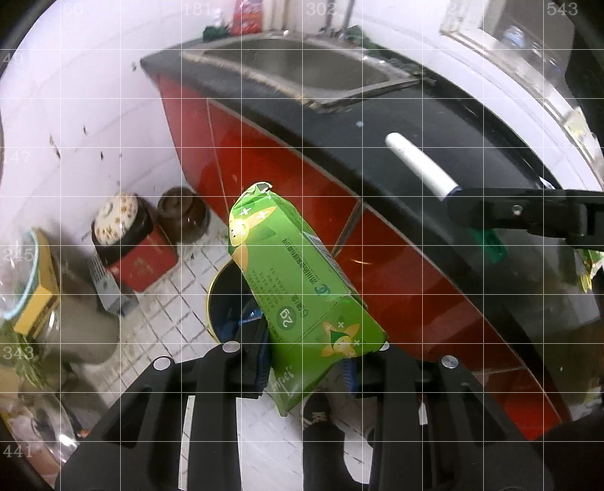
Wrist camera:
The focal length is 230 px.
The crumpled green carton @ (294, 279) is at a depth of nine centimetres.
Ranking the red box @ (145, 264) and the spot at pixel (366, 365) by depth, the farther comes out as the red box @ (145, 264).
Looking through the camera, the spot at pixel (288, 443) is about sixty-four centimetres away.
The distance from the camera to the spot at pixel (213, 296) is forty-one centimetres.
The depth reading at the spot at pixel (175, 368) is six centimetres.
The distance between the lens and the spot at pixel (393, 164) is twenty-three centimetres.
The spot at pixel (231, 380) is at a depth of six centimetres.
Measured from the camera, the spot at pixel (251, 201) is fourteen centimetres away.
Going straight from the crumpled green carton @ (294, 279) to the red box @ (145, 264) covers ninety centimetres.
